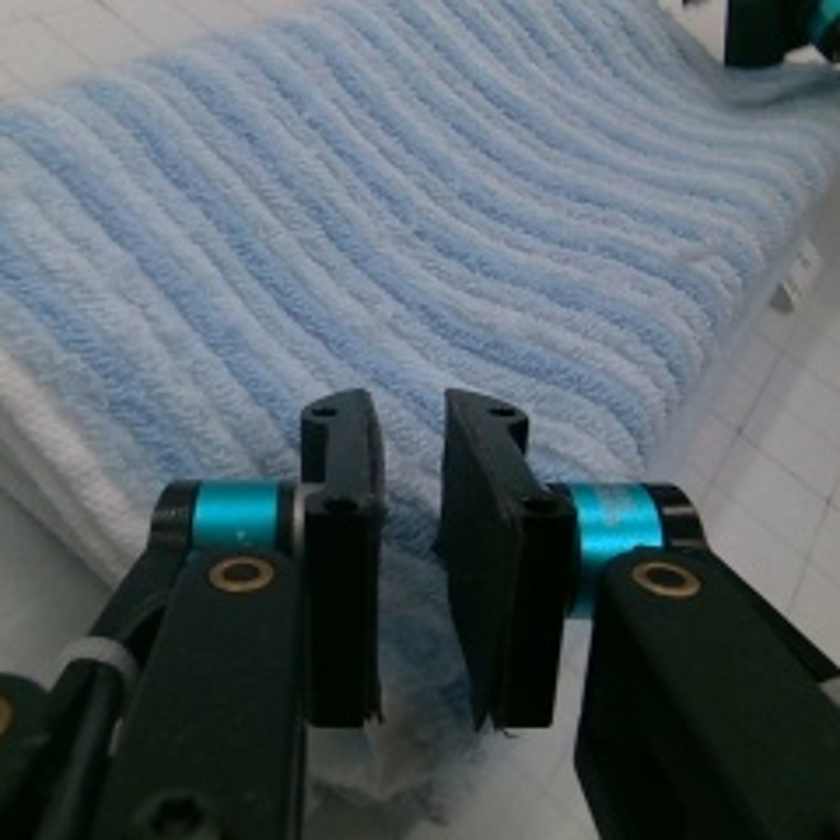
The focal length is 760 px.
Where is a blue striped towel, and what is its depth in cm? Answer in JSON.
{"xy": [407, 201], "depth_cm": 16.2}
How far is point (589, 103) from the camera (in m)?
0.203
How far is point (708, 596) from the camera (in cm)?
6.5
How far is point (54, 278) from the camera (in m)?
0.115
